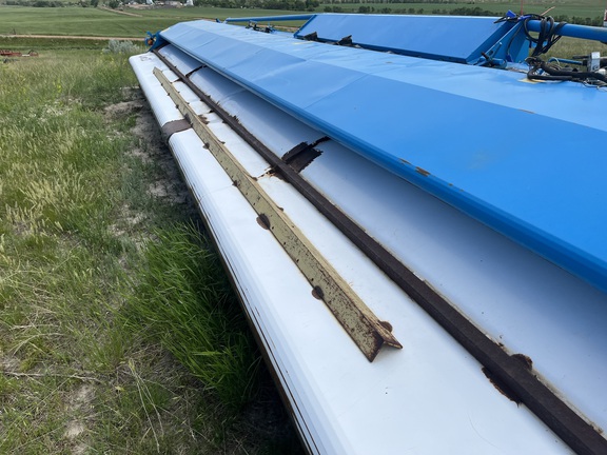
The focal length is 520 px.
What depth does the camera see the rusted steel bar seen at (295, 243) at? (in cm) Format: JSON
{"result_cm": 226.3}
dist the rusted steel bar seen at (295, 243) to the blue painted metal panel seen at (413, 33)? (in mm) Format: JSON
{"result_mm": 3254}
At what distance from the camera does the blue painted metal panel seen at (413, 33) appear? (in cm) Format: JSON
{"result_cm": 473.4}
